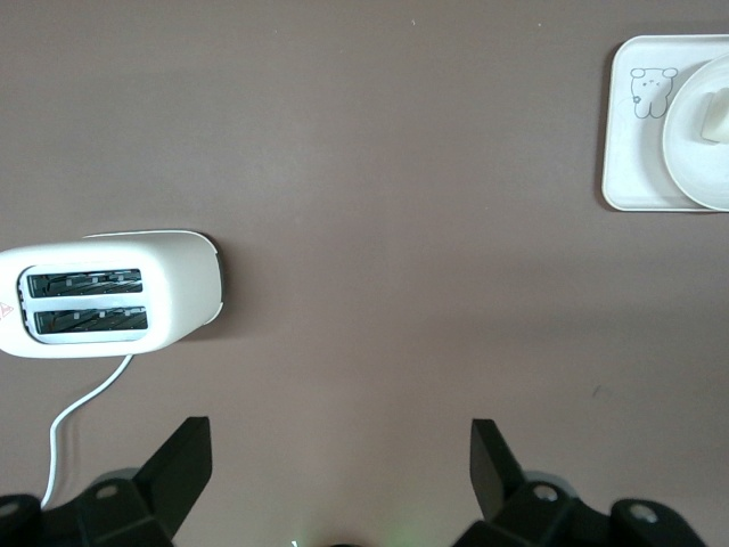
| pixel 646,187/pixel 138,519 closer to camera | pixel 138,519 |
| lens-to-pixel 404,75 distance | 0.583 m |
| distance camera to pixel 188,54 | 0.587 m |
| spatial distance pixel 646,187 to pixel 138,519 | 0.674 m |
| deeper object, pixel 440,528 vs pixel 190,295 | pixel 440,528 |
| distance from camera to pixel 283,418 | 0.662 m |
